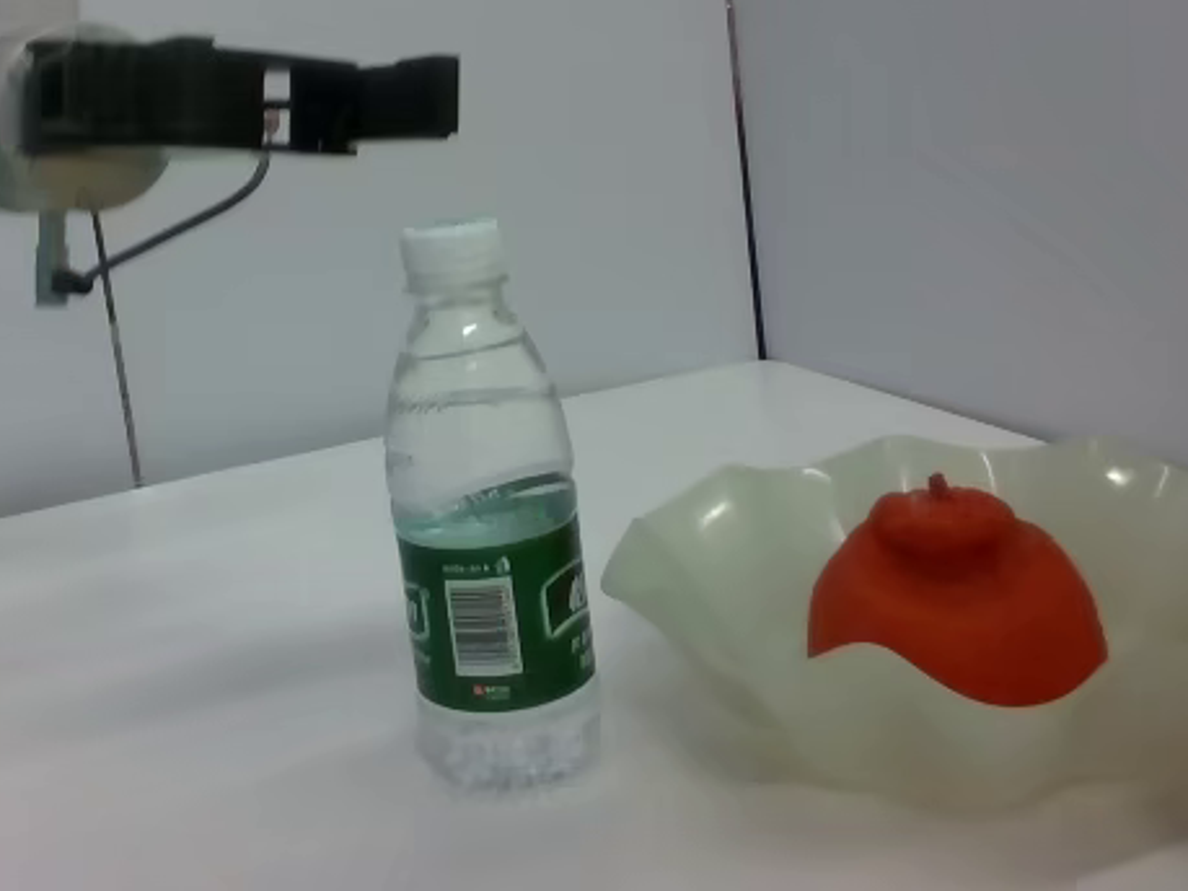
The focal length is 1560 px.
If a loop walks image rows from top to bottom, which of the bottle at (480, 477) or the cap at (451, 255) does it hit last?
the bottle
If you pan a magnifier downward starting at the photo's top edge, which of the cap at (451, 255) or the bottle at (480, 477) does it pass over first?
the cap
